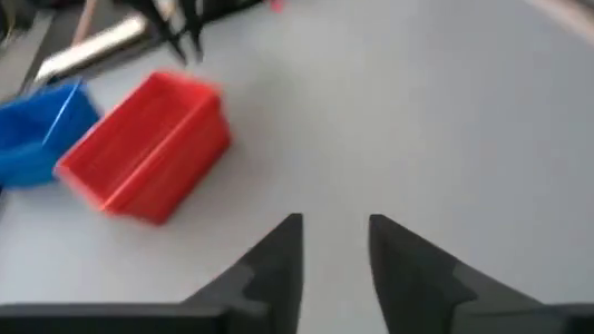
* **closest between point (80, 168) and point (479, 115):** point (479, 115)
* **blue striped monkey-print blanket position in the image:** blue striped monkey-print blanket not visible
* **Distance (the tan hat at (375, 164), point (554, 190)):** can't see any tan hat
* **the blue basket observed depth:** 52.2 centimeters
* **point (300, 242) observed depth:** 8.8 centimeters
